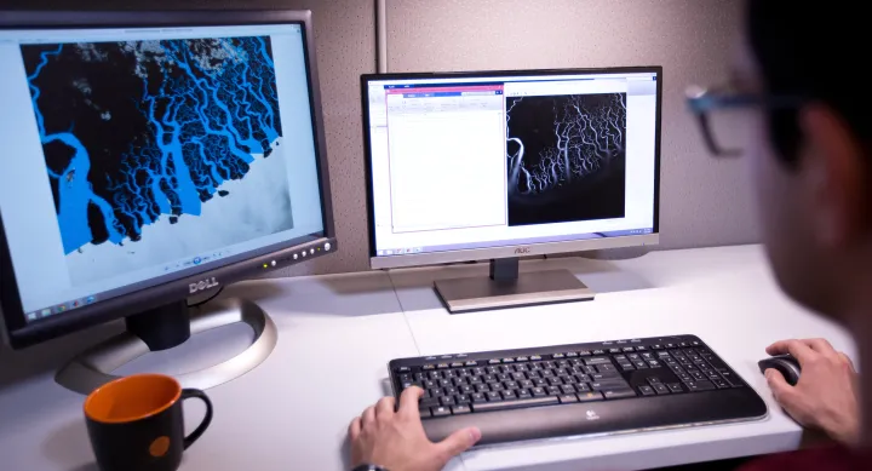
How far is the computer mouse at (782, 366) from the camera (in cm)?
99.8
